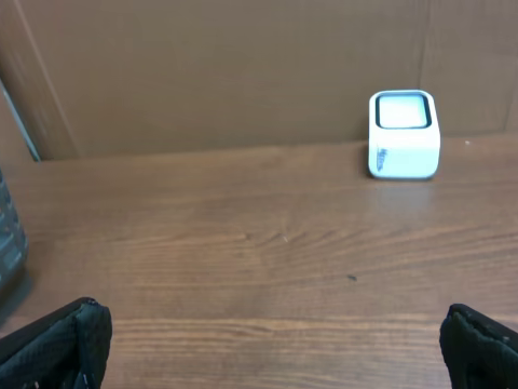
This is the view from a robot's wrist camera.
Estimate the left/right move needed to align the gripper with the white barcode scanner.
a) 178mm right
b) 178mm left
a
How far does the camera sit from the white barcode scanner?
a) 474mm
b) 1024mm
a
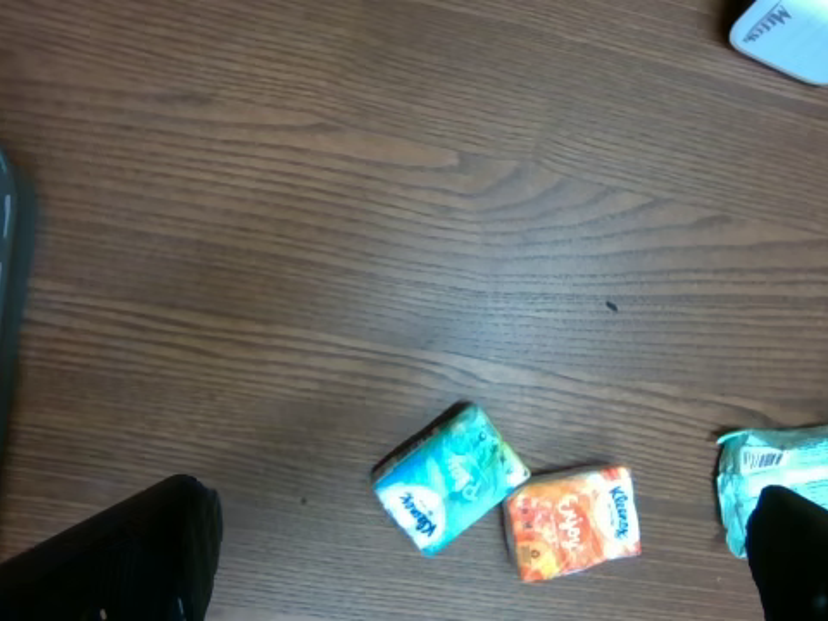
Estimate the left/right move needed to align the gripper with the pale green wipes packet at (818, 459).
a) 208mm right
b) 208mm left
a
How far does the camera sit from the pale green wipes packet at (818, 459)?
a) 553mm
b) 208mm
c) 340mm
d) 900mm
c
